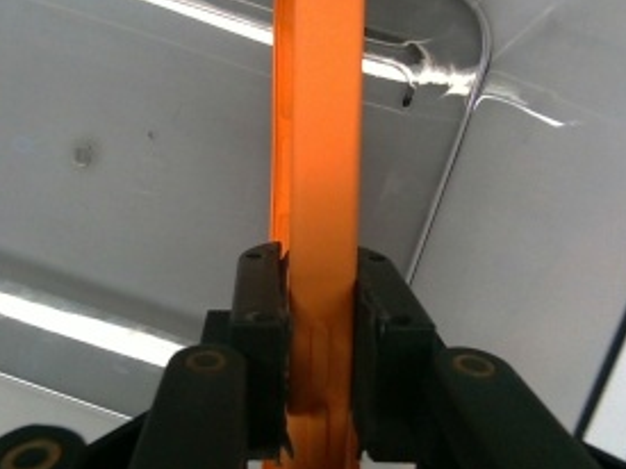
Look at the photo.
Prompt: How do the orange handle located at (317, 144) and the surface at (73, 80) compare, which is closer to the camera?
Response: The orange handle located at (317, 144)

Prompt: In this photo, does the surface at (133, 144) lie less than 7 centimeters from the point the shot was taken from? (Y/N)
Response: N

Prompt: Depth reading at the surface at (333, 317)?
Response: 7.9 centimeters

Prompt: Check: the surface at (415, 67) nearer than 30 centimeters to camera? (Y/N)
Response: Y

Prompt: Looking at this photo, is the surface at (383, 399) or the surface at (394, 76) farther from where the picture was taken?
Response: The surface at (394, 76)

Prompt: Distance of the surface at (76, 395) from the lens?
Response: 16.3 centimeters

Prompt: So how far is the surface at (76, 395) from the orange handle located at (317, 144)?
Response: 14.0 centimeters

